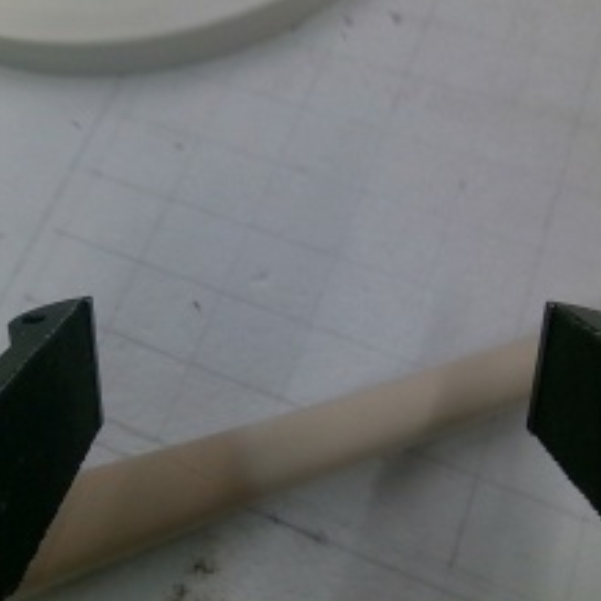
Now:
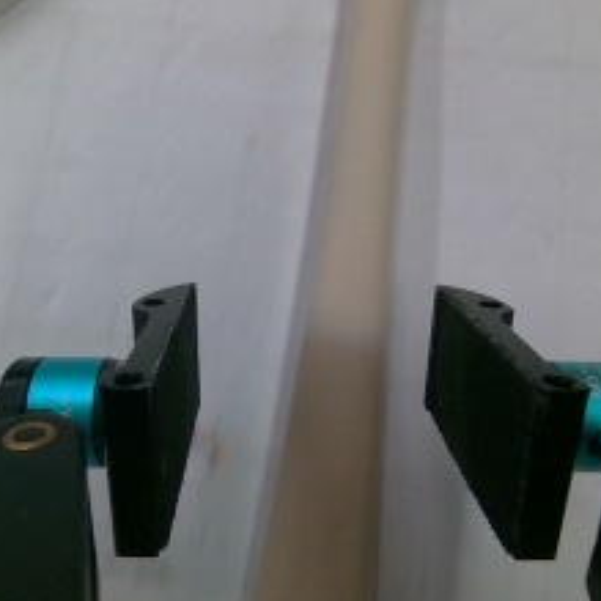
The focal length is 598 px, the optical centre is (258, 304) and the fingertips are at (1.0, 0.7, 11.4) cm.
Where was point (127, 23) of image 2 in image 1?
[370, 67]
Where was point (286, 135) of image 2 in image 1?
[495, 185]
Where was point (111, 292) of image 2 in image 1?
[315, 286]
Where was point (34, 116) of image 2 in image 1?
[277, 127]
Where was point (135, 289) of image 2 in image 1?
[337, 289]
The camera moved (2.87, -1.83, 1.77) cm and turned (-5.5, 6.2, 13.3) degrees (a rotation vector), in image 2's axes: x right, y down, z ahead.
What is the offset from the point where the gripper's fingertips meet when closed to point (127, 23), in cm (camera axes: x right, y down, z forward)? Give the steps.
Match in image 1: (370, 67)
Lens distortion: small
Without the rotation = (370, 67) rotated by (5.5, -6.2, -13.3) degrees = (242, -12)
Disparity in x = 242 - 127 = 115 px
Pixels from centre = 242 - 258 = -16 px
Depth = (focal length × move right - pixels from centre × move ahead) / disparity = (598 × 2.87 - (-16) × 1.77) / 115 = (1716.26 - (-28.32)) / 115 = 1744.58 / 115 = 15.2 cm
Right of the camera = (x - centre x) × depth / focal length = (127 - 258) × 15.2 / 598 = -3.3 cm
Down from the camera = (y - centre y) × depth / focal length = (23 - 304) × 15.2 / 598 = -7.1 cm
From the fingertips = (right, down, depth) - fingertips = (-3.3, -7.1, 15.2) - (1.0, 0.7, 11.4) = (-4.3, -7.8, 3.8) cm
Between the fingers? no
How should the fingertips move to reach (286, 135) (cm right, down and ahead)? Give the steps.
Match in image 1: (495, 185)
Lens distortion: small
Without the rotation = (495, 185) rotated by (5.5, -6.2, -13.3) degrees = (389, 85)
Disparity in x = 389 - 286 = 103 px
Pixels from centre = 389 - 258 = 131 px
Depth = (focal length × move right - pixels from centre × move ahead) / disparity = (598 × 2.87 - 131 × 1.77) / 103 = (1716.26 - 231.87) / 103 = 1484.39 / 103 = 14.4 cm
Right of the camera = (x - centre x) × depth / focal length = (286 - 258) × 14.4 / 598 = 0.7 cm
Down from the camera = (y - centre y) × depth / focal length = (135 - 304) × 14.4 / 598 = -4.1 cm
From the fingertips = (right, down, depth) - fingertips = (0.7, -4.1, 14.4) - (1.0, 0.7, 11.4) = (-0.3, -4.8, 3.0) cm
Between the fingers? no
